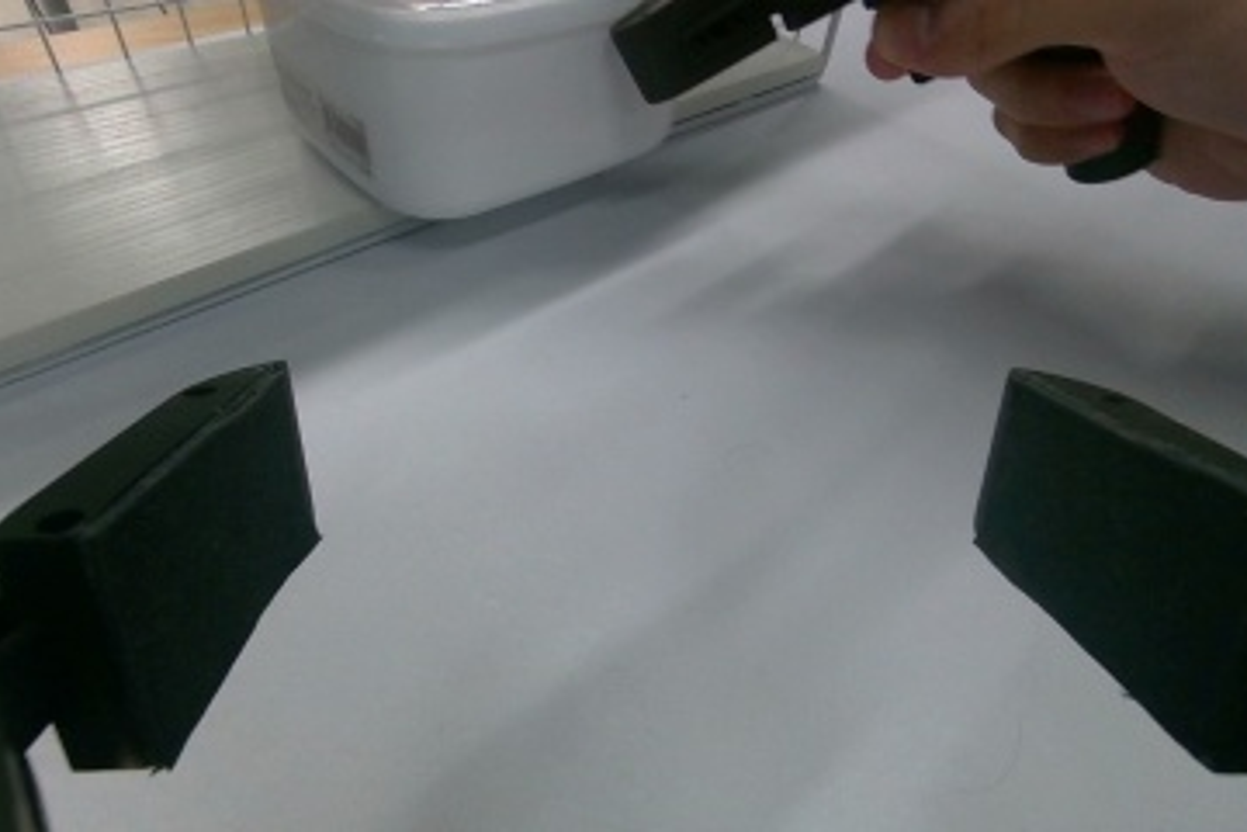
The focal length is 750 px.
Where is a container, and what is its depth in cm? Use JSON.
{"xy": [465, 102], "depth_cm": 20.1}
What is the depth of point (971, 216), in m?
0.29
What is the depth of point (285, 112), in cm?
27.8
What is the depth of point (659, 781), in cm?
14.1
